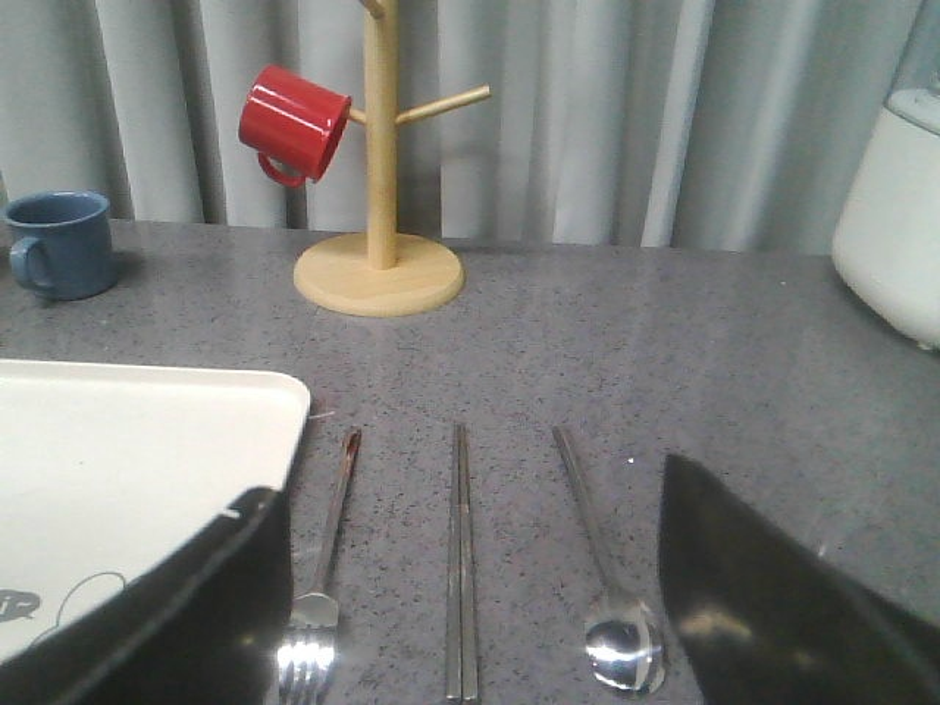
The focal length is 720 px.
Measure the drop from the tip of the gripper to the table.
20.6 centimeters

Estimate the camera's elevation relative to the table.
29.4 centimeters

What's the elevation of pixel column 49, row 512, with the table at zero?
0.0 centimeters

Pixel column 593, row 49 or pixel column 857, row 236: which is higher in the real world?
pixel column 593, row 49

